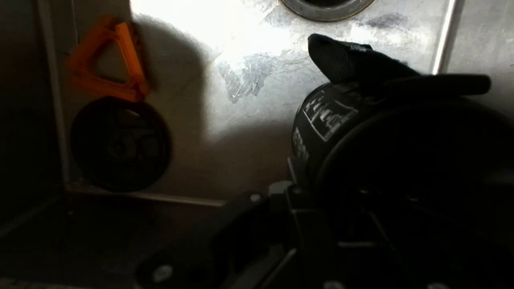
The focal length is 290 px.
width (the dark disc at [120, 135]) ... 109 mm
